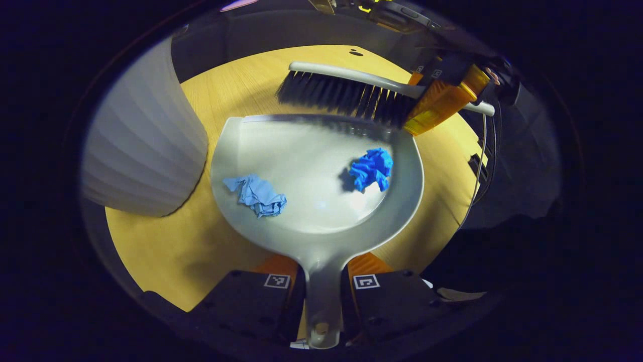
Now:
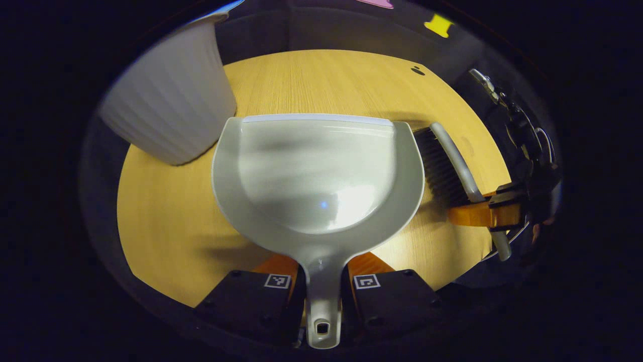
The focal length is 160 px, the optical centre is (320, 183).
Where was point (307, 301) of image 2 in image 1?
on the gripper
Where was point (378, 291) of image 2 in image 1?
on the gripper
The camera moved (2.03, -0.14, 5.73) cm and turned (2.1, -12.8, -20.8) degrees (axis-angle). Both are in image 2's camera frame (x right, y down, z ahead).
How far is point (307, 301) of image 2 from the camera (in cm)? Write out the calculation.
Match in image 1: it moves with the camera, so can't triangulate
Depth by eye ~ 8.4 cm
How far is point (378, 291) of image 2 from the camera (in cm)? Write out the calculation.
Match in image 1: it moves with the camera, so can't triangulate
Depth by eye ~ 6.0 cm
